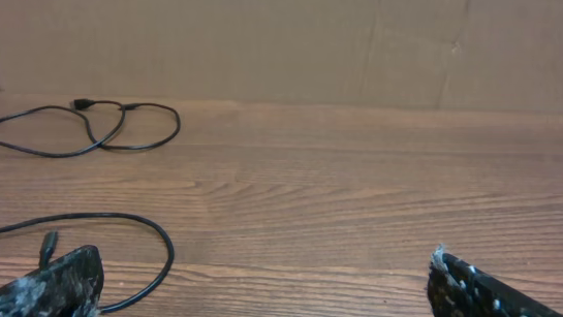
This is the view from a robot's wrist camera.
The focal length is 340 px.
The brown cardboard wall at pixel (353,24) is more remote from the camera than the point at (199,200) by 18 cm.
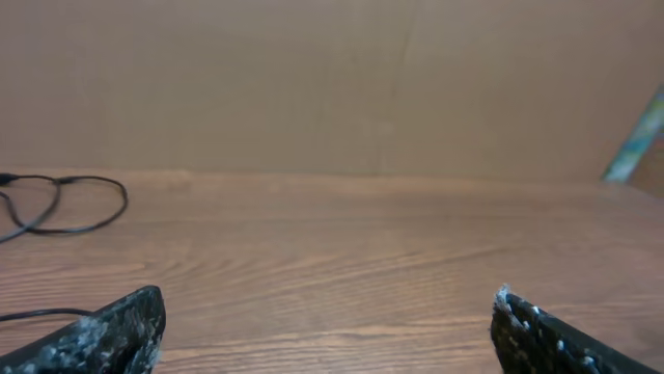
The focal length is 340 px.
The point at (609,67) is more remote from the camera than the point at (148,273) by 36 cm.
